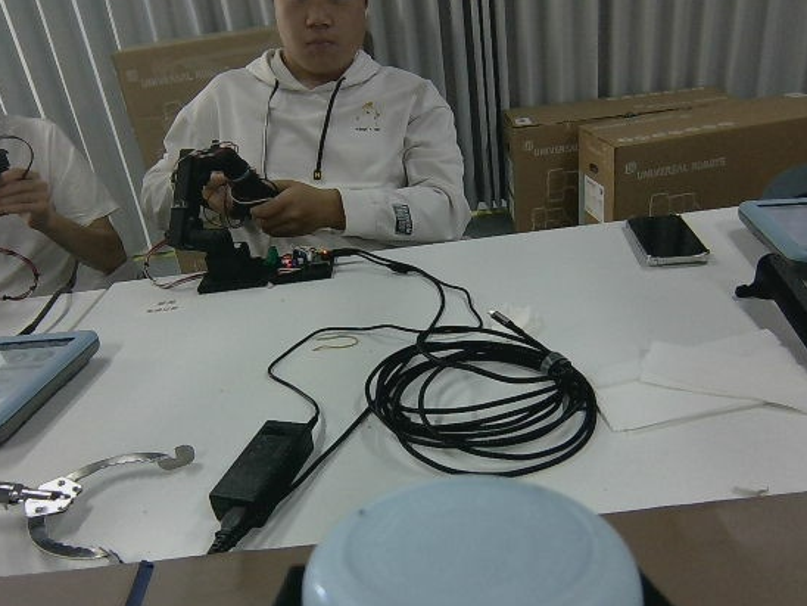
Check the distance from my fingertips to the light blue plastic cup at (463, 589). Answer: approx 2 inches
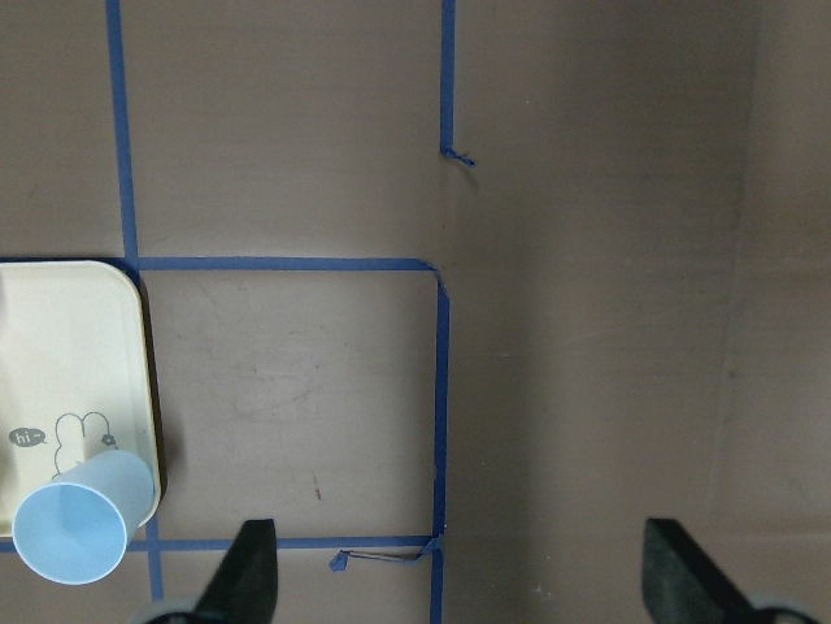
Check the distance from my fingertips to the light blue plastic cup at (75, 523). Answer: approx 17 inches
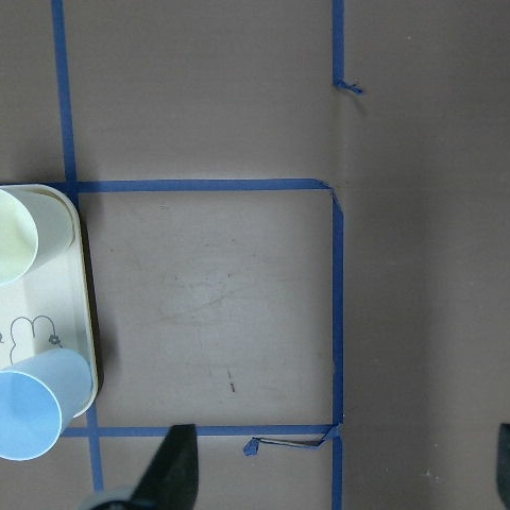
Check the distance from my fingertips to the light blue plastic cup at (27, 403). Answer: approx 16 inches
